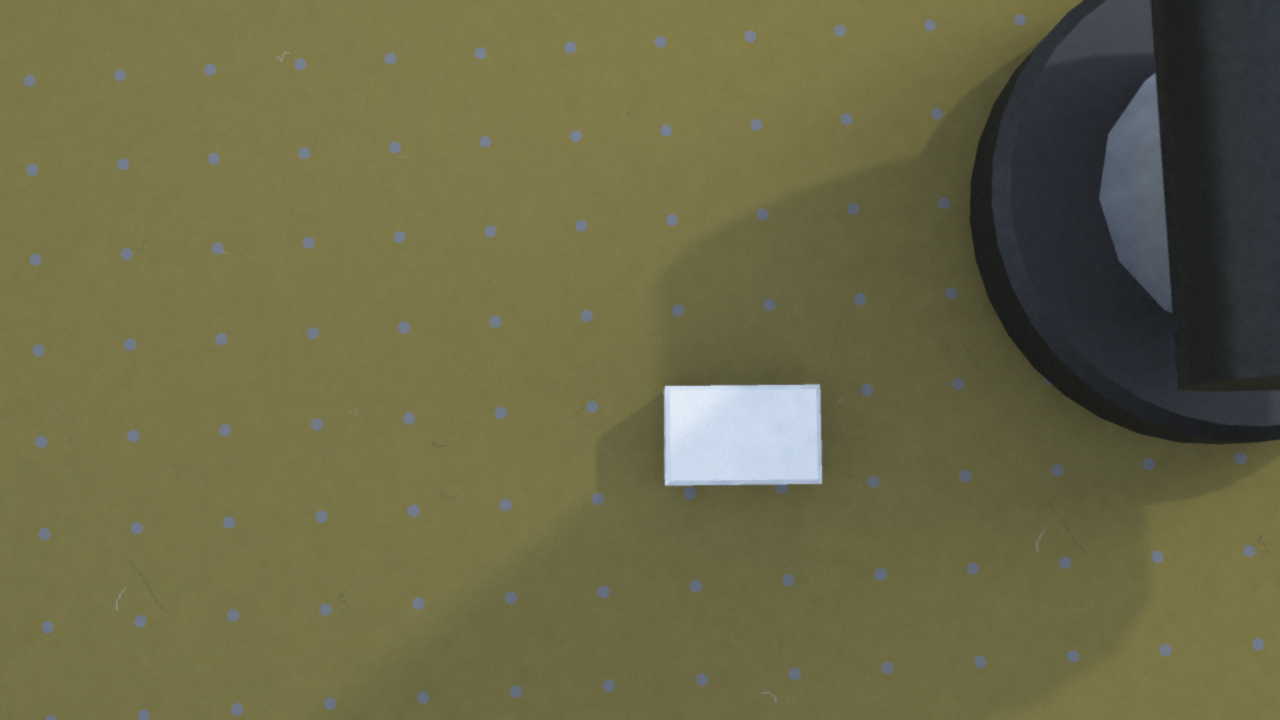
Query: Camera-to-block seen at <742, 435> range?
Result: About 15.9 in
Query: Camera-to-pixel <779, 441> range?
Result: About 15.9 in
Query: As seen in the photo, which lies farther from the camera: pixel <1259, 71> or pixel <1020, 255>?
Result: Pixel <1020, 255>
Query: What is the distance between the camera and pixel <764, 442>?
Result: About 15.8 in
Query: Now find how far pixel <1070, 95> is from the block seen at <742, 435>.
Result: About 4.9 in
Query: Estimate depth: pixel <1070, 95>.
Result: About 15.8 in
